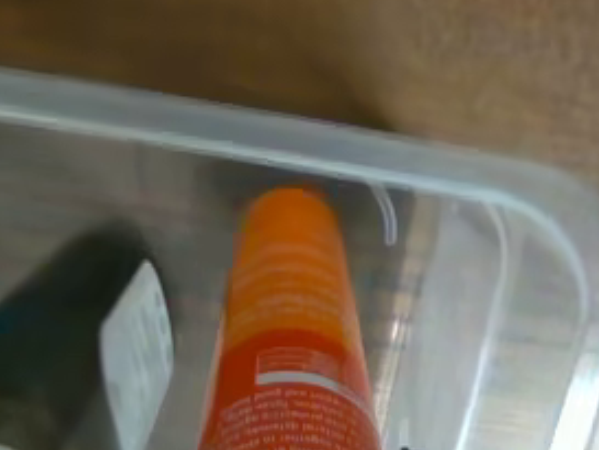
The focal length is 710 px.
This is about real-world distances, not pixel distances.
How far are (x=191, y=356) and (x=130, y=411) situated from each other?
0.06m

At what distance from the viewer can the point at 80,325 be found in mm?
147

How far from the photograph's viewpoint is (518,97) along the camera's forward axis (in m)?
0.20

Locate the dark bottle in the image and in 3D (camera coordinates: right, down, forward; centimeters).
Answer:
(38, 405), at (-4.9, 3.4, 13.0)

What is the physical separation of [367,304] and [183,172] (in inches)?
2.63

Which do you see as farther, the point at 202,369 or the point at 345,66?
the point at 202,369

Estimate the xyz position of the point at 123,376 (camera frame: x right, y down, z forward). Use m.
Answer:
(-0.039, 0.033, 0.154)

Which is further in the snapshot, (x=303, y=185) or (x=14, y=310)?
(x=303, y=185)

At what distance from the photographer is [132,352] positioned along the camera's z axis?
0.533 feet

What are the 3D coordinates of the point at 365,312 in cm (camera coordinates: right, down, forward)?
(1.9, 2.6, 21.4)

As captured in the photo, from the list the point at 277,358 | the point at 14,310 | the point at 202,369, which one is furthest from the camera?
the point at 202,369

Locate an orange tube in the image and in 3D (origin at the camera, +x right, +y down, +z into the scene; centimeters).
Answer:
(290, 422), at (-0.1, 2.5, 9.1)

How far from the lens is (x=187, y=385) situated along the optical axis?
0.721ft

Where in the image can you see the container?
[564, 374]

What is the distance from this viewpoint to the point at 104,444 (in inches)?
5.53

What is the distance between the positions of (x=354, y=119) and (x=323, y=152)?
0.09 m

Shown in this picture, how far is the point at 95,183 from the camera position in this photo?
0.20 metres

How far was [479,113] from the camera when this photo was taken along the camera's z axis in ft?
0.66

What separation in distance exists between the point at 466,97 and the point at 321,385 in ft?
0.40

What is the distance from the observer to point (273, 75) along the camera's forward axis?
0.20 metres
